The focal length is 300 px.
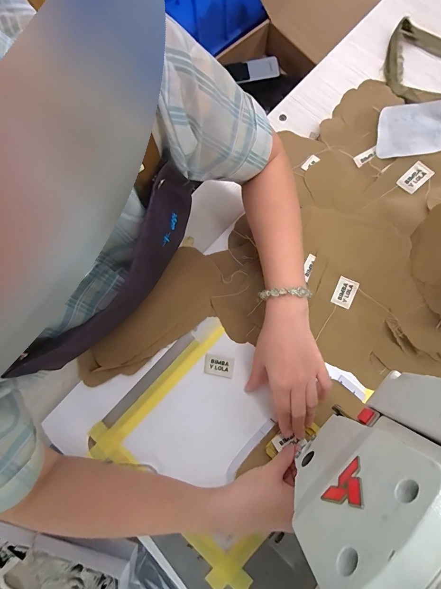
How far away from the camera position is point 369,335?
408 millimetres

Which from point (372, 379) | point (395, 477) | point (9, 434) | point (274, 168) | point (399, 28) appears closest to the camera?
point (395, 477)

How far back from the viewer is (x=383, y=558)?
0.15 metres

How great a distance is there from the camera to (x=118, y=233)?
0.29 metres

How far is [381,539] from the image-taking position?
159 millimetres

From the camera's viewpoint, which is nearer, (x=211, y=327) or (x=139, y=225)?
(x=139, y=225)

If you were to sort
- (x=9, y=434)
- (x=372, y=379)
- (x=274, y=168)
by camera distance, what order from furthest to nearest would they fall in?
(x=372, y=379), (x=274, y=168), (x=9, y=434)

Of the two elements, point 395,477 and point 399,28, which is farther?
point 399,28

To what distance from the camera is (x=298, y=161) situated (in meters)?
0.46

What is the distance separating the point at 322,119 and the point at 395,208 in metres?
0.19

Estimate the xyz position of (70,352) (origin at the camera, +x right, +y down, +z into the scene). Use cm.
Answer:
(-17.3, 6.7, 35.1)

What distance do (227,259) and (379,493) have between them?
0.32 metres

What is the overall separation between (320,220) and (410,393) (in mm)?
271

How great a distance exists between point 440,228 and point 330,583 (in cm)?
36.2

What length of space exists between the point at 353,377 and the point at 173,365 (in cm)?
24.4

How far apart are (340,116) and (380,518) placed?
51.0cm

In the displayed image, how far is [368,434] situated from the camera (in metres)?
0.23

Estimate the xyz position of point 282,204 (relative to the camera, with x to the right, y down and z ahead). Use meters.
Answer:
(0.074, -0.107, 0.362)

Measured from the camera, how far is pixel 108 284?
1.098ft

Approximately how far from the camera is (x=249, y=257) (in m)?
0.43

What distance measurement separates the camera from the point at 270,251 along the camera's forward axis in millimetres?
365

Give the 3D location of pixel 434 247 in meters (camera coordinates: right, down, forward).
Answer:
(0.255, -0.056, 0.362)

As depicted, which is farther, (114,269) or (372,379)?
(372,379)
